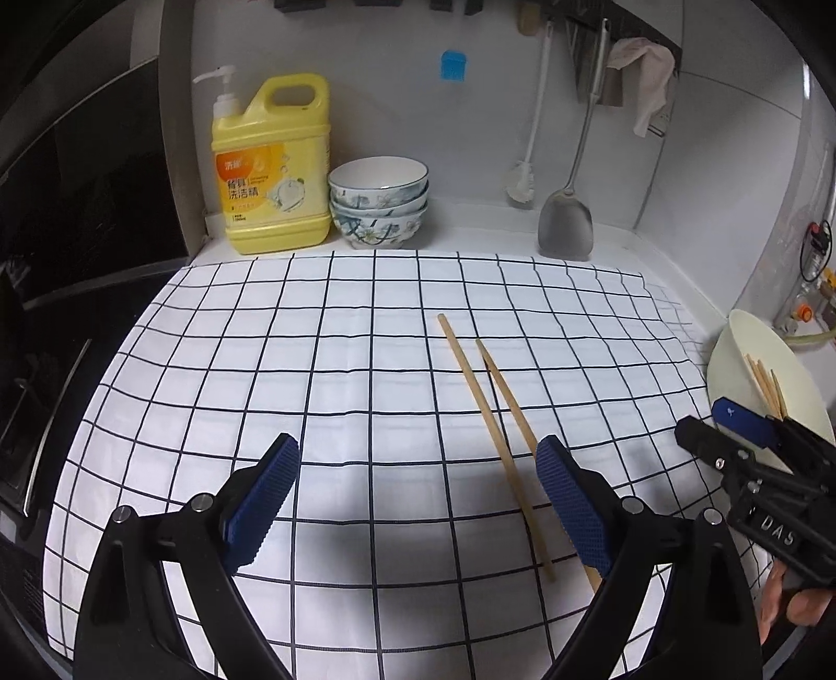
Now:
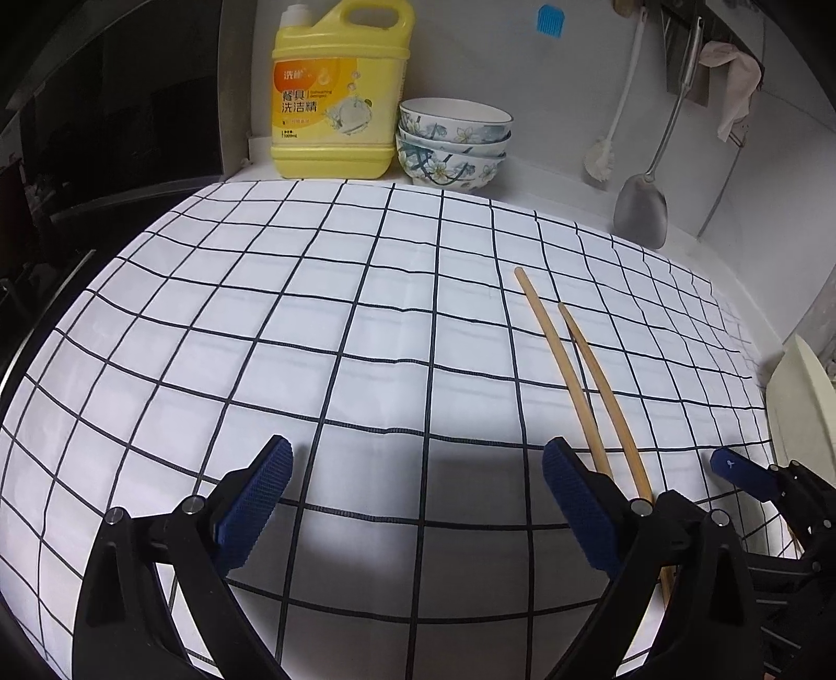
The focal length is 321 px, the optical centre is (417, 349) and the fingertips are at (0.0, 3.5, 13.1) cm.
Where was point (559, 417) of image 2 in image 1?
[474, 436]
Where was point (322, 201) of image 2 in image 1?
[276, 279]
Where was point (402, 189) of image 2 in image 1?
[340, 256]
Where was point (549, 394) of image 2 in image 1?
[465, 419]
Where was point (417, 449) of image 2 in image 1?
[365, 475]
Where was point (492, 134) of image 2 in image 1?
[409, 194]
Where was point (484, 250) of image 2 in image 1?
[411, 302]
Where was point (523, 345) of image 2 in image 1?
[443, 383]
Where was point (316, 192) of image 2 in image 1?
[270, 270]
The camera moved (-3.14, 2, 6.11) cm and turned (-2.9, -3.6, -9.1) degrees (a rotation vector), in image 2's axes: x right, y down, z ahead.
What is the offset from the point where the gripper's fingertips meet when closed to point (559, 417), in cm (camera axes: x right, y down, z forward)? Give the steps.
In image 1: (474, 436)
Lens distortion: too large to triangulate
Depth by eye ≈ 15.4 cm
Right of the camera ≈ 7.4 cm
Down from the camera ≈ 3.6 cm
Offset = (right, down, depth) − fingertips = (7.4, 3.6, 15.4) − (0.0, 3.5, 13.1) = (7.4, 0.1, 2.3) cm
Is that point where the fingertips would close? no
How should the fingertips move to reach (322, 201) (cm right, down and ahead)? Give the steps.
In image 1: (276, 279)
Lens distortion: too large to triangulate
Depth by eye ≈ 25.4 cm
Right of the camera ≈ -8.5 cm
Down from the camera ≈ -13.1 cm
Offset = (right, down, depth) − fingertips = (-8.5, -13.1, 25.4) − (0.0, 3.5, 13.1) = (-8.5, -16.6, 12.3) cm
Is that point where the fingertips would close? no
